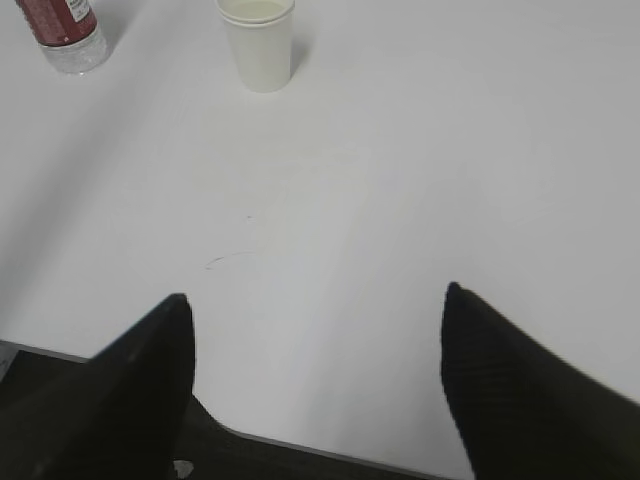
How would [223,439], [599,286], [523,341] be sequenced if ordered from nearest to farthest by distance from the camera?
[523,341]
[223,439]
[599,286]

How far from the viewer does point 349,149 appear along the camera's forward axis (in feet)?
1.486

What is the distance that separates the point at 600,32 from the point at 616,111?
0.132m

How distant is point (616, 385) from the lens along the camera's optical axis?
0.328 m

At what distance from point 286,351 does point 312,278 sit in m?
0.060

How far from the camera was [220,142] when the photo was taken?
45.9 centimetres

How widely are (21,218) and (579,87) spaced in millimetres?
534

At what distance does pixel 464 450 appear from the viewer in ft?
1.004

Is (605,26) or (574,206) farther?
(605,26)

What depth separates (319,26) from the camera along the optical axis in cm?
56.3

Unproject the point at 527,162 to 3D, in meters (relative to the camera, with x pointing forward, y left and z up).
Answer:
(0.442, -0.184, 0.053)

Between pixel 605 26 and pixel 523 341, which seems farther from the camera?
pixel 605 26

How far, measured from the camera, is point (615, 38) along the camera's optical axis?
546 mm

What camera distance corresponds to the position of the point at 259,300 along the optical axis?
0.366m

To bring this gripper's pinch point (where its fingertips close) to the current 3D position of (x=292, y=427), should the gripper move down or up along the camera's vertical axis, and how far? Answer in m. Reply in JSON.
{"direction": "down", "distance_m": 0.106}

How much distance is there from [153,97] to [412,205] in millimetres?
281

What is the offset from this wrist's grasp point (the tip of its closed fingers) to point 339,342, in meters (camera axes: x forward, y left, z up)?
(0.226, -0.013, -0.060)

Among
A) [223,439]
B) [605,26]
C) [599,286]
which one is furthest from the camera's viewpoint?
[605,26]

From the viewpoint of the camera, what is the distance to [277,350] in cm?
34.4

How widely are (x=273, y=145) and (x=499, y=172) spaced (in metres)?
0.205

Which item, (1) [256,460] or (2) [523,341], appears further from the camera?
(1) [256,460]

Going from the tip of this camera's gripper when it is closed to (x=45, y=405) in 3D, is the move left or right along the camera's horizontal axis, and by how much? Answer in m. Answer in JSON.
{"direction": "left", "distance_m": 0.040}

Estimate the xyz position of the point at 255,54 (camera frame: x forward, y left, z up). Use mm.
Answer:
(456, 62, 155)

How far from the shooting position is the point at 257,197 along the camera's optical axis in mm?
422

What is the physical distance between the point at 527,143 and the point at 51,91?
0.469 meters

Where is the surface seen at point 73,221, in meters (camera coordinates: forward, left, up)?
(0.409, 0.206, 0.000)

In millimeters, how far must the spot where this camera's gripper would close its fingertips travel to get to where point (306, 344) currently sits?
233
